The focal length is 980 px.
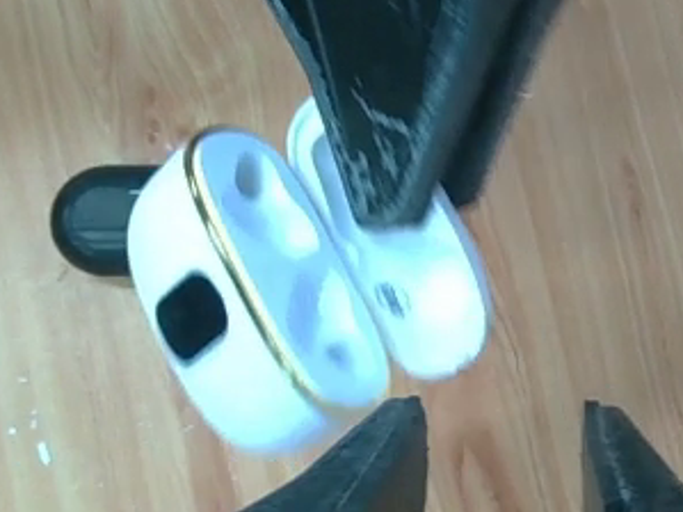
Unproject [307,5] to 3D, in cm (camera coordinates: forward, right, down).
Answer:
(16.3, -0.5, -4.0)

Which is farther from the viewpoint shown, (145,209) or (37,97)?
(37,97)

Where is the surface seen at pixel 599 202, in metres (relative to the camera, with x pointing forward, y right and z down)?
(0.372, 0.100, -0.021)

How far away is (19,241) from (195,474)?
0.349 feet

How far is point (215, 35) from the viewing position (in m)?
0.40

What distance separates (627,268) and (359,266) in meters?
0.22

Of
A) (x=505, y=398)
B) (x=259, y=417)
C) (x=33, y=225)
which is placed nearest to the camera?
(x=259, y=417)

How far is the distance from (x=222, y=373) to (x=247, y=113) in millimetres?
241

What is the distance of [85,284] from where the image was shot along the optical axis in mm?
380

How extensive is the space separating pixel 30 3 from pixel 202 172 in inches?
10.83

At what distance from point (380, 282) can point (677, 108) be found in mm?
251

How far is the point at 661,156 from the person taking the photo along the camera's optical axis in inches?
14.72

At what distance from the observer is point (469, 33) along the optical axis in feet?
0.47

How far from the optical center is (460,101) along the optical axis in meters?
0.15

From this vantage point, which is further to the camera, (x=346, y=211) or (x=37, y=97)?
(x=37, y=97)

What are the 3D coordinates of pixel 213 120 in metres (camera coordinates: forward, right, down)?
(0.389, -0.046, -0.051)

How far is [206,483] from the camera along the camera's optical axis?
363 mm

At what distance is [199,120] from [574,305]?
15.7cm

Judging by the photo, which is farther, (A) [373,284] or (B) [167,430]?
(B) [167,430]

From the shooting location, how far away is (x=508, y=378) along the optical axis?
36.1 centimetres

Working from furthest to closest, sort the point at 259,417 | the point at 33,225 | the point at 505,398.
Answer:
1. the point at 33,225
2. the point at 505,398
3. the point at 259,417

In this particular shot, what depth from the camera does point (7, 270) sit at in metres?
0.38

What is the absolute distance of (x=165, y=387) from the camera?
0.37m
